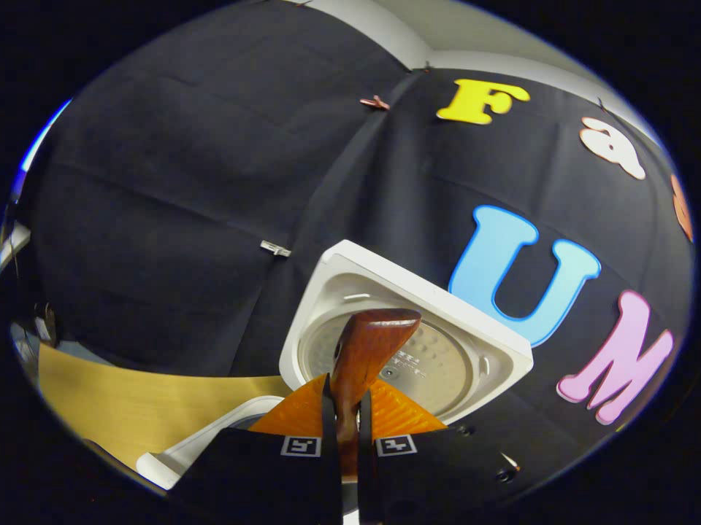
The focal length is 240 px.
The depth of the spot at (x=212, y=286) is 0.79 metres.
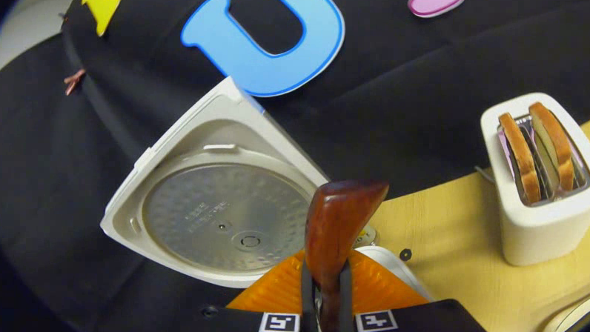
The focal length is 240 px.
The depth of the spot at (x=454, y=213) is 0.36 metres.
